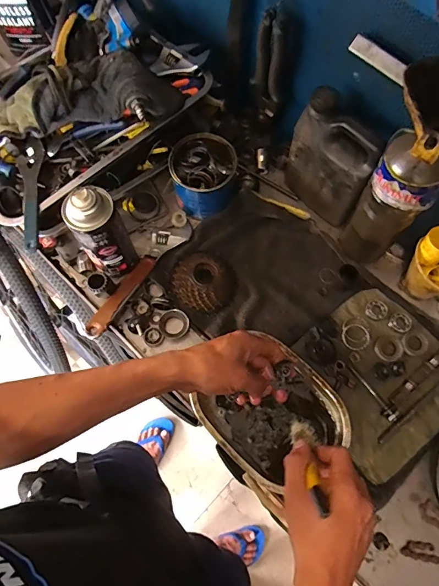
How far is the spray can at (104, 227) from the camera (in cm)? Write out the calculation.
Endpoints: (75, 190), (129, 272)
Real size ≈ 13.6 cm
Size in pixels = √((129 − 75)² + (272 − 190)²) = 98 px
Focal length ≈ 400 px
Distance from the camera = focal length × real size / size in pixels = 400 × 13.6 / 98 = 55.5 cm
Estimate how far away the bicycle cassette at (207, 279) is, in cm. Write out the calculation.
Endpoints: (170, 282), (236, 282)
Real size ≈ 10.2 cm
Size in pixels = 236 − 170 = 66 px
Distance from the camera = focal length × real size / size in pixels = 400 × 10.2 / 66 = 61.8 cm
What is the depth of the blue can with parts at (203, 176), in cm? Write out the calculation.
Endpoints: (201, 132), (201, 220)
Real size ≈ 13.9 cm
Size in pixels = 220 − 132 = 88 px
Distance from the camera = focal length × real size / size in pixels = 400 × 13.9 / 88 = 63.2 cm
